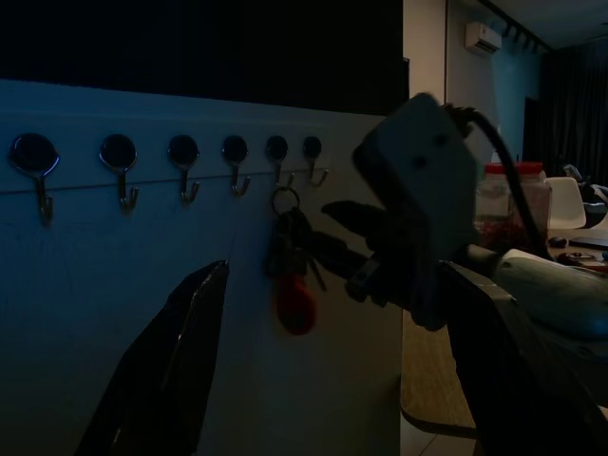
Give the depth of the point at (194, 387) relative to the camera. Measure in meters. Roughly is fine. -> roughly 0.08 m
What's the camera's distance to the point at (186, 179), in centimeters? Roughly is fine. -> roughly 25 cm
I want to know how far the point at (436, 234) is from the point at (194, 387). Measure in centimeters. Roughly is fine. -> roughly 15 cm
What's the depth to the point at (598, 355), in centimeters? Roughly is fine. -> roughly 17 cm
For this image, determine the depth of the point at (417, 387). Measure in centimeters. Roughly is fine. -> roughly 48 cm
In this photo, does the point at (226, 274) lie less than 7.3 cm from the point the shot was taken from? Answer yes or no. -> no
